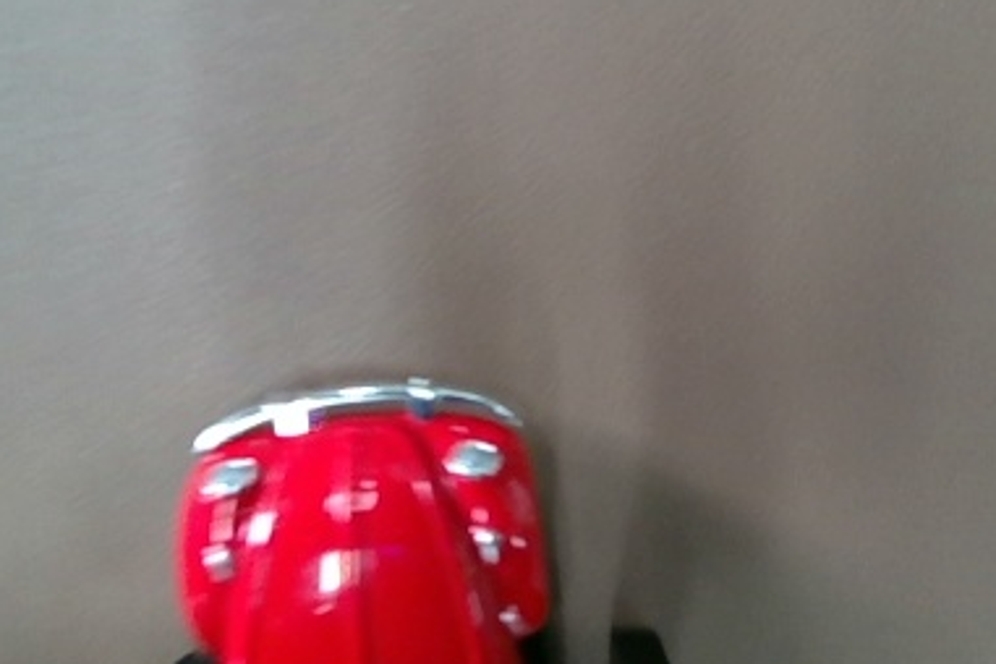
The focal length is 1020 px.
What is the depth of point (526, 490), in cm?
14.2
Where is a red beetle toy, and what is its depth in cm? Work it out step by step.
Location: (362, 542)
Opposite edges: (213, 654), (519, 641)
Size in the image = sqrt((519 - 213)^2 + (654 - 641)^2) = 306 px
Physical size: about 4.0 cm
Depth = focal length * physical size / size in the image = 1020 * 4.0 / 306 = 13.3 cm
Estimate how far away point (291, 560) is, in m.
0.128
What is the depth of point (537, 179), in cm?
14.5
